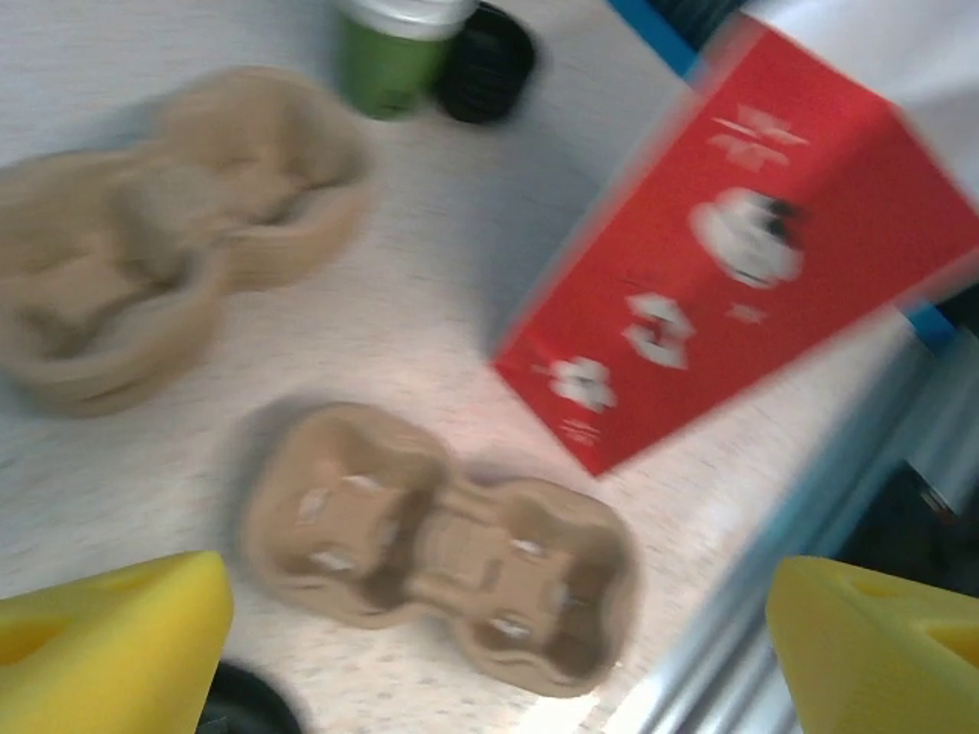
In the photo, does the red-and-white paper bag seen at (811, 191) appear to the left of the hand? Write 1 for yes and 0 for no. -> 0
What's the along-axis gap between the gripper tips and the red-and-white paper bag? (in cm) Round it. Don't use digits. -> fourteen centimetres
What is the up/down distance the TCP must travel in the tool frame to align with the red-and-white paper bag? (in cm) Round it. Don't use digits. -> three centimetres up
